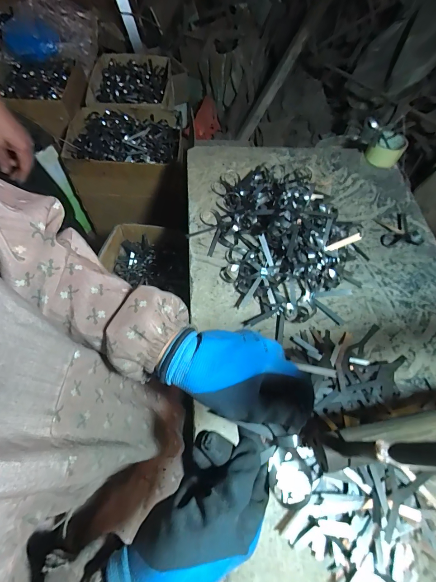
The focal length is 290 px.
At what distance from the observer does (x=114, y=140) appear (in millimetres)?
1017

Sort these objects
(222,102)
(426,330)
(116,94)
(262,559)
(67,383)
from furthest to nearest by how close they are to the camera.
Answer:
(222,102) → (116,94) → (426,330) → (262,559) → (67,383)

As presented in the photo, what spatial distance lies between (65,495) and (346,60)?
2.364 meters

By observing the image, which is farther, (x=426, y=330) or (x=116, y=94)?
(x=116, y=94)

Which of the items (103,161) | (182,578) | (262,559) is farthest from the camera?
(103,161)

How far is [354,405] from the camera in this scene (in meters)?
0.432

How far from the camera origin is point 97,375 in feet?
0.931

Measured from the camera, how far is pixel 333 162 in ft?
2.504

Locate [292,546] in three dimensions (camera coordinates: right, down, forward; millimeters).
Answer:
(97, 330, 373)

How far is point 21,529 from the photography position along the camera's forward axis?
0.199 metres

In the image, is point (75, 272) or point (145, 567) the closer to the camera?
point (145, 567)

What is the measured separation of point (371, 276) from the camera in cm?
59.4

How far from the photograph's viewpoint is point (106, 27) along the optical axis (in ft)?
5.374

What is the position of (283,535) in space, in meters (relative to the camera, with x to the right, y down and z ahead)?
(0.086, 0.321, 0.379)

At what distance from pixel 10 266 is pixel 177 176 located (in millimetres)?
983

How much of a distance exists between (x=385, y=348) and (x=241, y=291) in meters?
0.279

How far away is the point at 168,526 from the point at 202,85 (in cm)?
200.2

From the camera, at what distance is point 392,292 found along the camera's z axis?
57.9 centimetres

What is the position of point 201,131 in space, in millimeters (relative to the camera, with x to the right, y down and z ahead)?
(-99, -926, 1676)

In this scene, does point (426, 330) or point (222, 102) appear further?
point (222, 102)

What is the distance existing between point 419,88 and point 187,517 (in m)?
1.855

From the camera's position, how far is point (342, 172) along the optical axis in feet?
2.433

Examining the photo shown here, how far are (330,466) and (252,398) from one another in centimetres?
14.6
